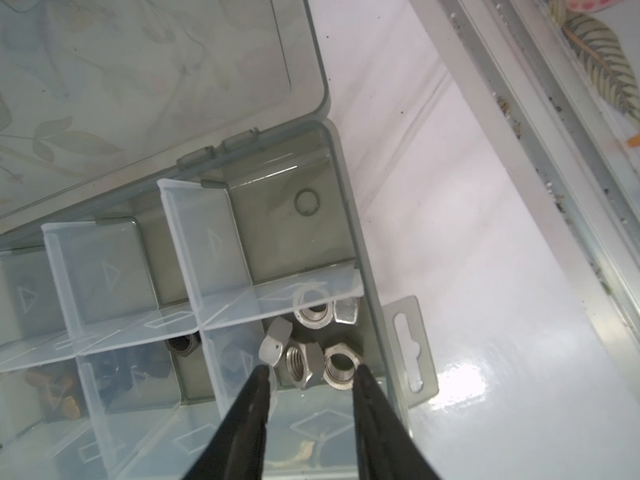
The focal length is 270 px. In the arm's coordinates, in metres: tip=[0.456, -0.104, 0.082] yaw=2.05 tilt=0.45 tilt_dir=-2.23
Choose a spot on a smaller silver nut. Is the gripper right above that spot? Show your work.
Smaller silver nut: at (317, 315)
Where the gripper would land: (332, 322)
Gap right in the picture ≈ -0.009 m
Gap up in the picture ≈ 0.002 m
Picture right, in the arm's axes = (cos(yaw), sin(yaw)) = (cos(2.05), sin(2.05)) = (-0.461, 0.887)
Picture up, in the arm's axes = (-sin(yaw), cos(yaw)) = (-0.887, -0.461)
Move = gap right × picture right + gap up × picture up = -0.009 × (-0.461, 0.887) + 0.002 × (-0.887, -0.461) = (0.002, -0.009) m
New position = tip + move = (0.456, -0.104) + (0.002, -0.009) = (0.458, -0.113) m
Length of the move = √(0.002² + (-0.009)²) = 0.009 m
Lined up (within 0.02 m)? 0.009 < 0.02, so yes
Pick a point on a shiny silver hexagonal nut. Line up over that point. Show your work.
Shiny silver hexagonal nut: at (279, 331)
Where the gripper would land: (332, 322)
Gap right in the picture ≈ -0.029 m
Gap up in the picture ≈ -0.005 m
Picture right, in the arm's axes = (cos(yaw), sin(yaw)) = (cos(2.05), sin(2.05)) = (-0.461, 0.887)
Picture up, in the arm's axes = (-sin(yaw), cos(yaw)) = (-0.887, -0.461)
Move = gap right × picture right + gap up × picture up = -0.029 × (-0.461, 0.887) + (-0.005) × (-0.887, -0.461) = (0.018, -0.023) m
New position = tip + move = (0.456, -0.104) + (0.018, -0.023) = (0.474, -0.127) m
Length of the move = √(0.018² + (-0.023)²) = 0.029 m
Lined up already (within 0.02 m)? 0.029 ≥ 0.02, so no
